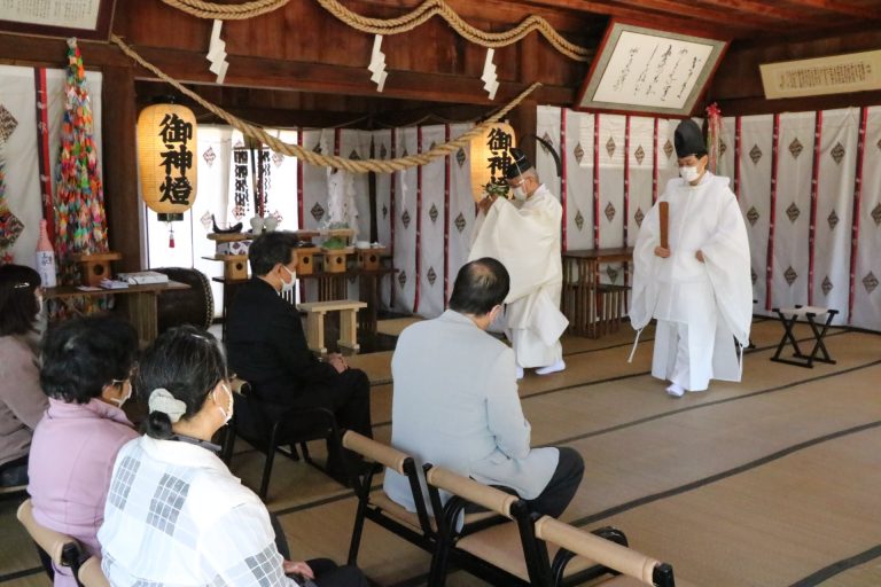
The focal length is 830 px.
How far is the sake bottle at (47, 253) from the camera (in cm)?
449.2
